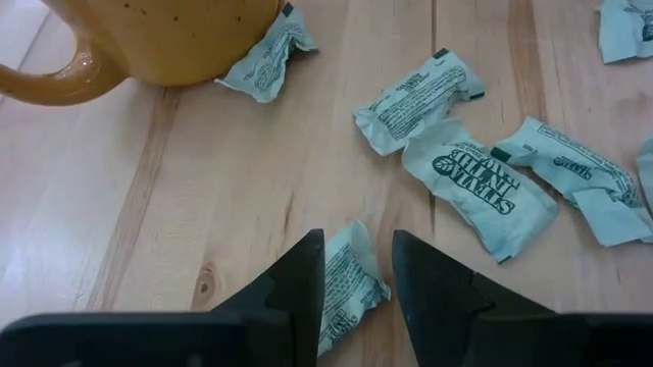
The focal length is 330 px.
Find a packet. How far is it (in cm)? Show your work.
Location: (504, 205)
Edges: (426, 129), (533, 239)
Size in the image = sqrt((533 - 426)**2 + (239 - 129)**2) = 153 px
Real size ~ 5.3 cm
Depth = focal length * real size / size in the image = 330 * 5.3 / 153 = 11.4 cm
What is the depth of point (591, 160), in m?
0.108
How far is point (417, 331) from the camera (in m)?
0.084
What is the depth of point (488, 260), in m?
0.114
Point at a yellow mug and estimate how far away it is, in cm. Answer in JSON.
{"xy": [170, 42], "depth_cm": 13.6}
